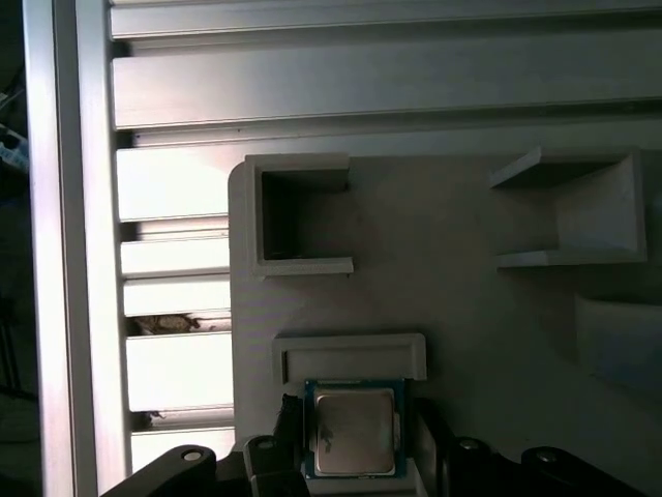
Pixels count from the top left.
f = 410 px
Q: The surface at [109, 150] vs the cpu seen at [353, 429]: is the first one nearer the camera? Return a boolean.
A: False
Q: Give me the range from the camera to the grey holder plate seen at [465, 311]. Tell me briefly.
A: That's 0.166 m.
Q: Is the surface at [536, 87] further away from the camera than the surface at [614, 324]? Return a boolean.
A: True
Q: What's the range from the camera to the surface at [591, 355]? Tell me briefly.
A: I'd say 0.163 m.
Q: Please tell me the depth of the surface at [229, 228] as seen from the camera. Tell me briefly.
A: The camera is 0.169 m from the surface at [229, 228].
Q: please estimate depth for the surface at [48, 358]
Tell me briefly.
A: Roughly 0.169 m.
Q: how far is it the cpu seen at [353, 429] to the grey holder plate seen at [465, 311]
Tell me briefly.
A: Best guess: 0.065 m.
